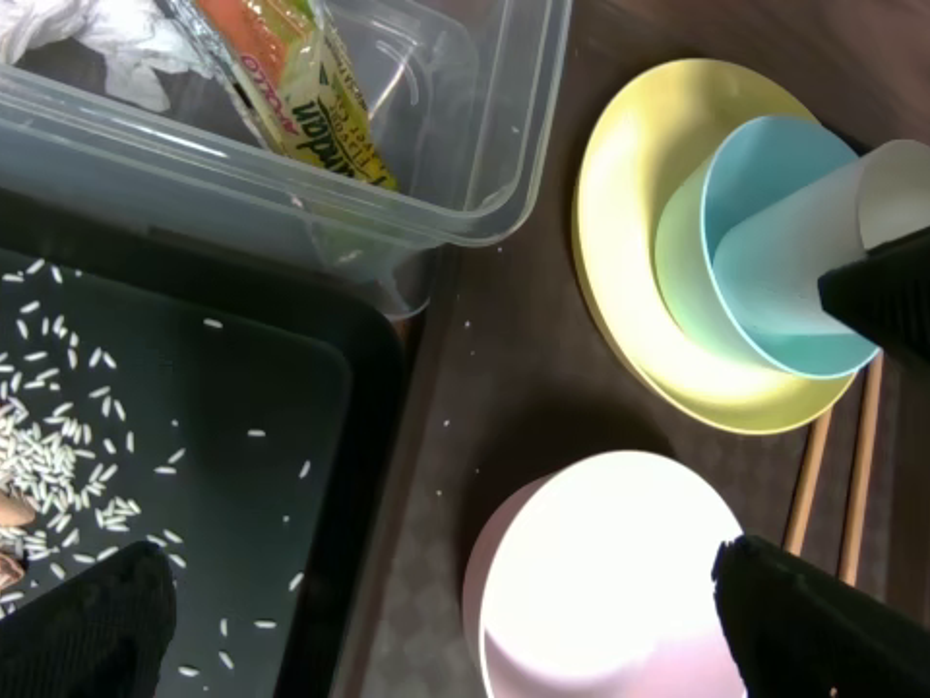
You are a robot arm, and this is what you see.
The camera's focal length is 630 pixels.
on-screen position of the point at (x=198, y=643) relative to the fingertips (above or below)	Below
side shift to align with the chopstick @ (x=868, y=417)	Right: 232 mm
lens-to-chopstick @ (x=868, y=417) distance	337 mm
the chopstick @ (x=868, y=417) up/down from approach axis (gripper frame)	Down: 109 mm
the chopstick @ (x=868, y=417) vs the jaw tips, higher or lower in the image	Higher
